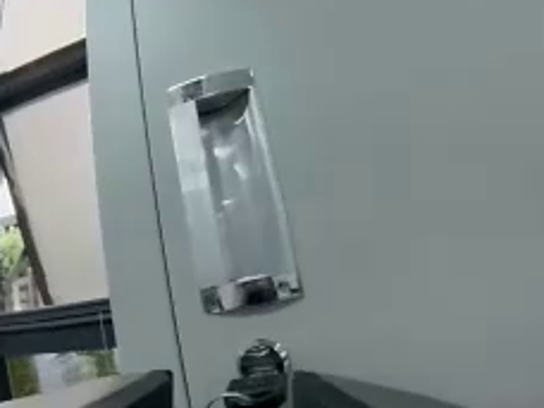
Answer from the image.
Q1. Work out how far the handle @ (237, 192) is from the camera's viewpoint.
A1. 153 millimeters.

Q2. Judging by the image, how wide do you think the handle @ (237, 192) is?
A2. 42 millimeters.

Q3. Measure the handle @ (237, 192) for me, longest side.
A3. 108 millimeters.

